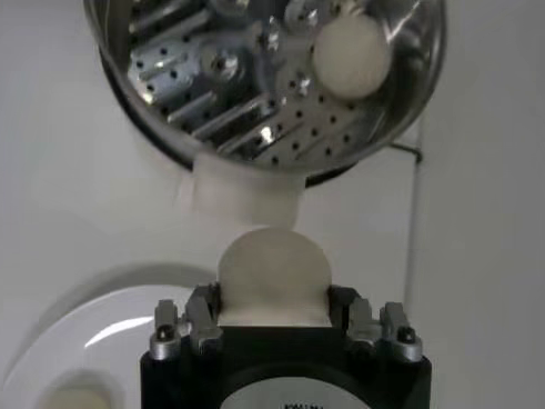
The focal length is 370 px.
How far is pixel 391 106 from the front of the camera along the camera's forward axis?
35.9 cm

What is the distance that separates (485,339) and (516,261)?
12.7 centimetres

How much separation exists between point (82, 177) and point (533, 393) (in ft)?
2.177

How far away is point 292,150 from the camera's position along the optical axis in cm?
34.5

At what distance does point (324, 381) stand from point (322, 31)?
31.6 cm

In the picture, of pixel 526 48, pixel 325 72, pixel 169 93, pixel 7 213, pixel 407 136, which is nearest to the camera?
pixel 169 93

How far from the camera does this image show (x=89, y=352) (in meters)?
0.384

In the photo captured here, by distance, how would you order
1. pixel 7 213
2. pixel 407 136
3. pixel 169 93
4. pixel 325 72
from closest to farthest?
pixel 169 93
pixel 325 72
pixel 7 213
pixel 407 136

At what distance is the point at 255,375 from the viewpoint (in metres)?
0.134

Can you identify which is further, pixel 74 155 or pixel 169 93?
pixel 74 155

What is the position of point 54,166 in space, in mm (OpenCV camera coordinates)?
(-257, -45, 421)

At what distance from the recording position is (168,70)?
322mm

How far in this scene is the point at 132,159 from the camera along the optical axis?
17.51 inches

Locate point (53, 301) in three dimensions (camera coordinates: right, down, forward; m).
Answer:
(-0.243, 0.108, 0.393)

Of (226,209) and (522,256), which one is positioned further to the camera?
(522,256)

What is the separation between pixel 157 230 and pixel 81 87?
20.2 centimetres

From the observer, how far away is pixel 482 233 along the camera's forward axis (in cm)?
54.9

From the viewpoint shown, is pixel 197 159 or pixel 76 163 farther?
pixel 76 163

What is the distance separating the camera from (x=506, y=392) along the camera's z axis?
0.511 metres

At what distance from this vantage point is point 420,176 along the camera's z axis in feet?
1.771

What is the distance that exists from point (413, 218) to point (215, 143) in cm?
32.6

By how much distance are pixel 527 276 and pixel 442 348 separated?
0.597ft

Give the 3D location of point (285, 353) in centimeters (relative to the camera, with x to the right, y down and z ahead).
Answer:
(0.5, 6.0, 14.8)
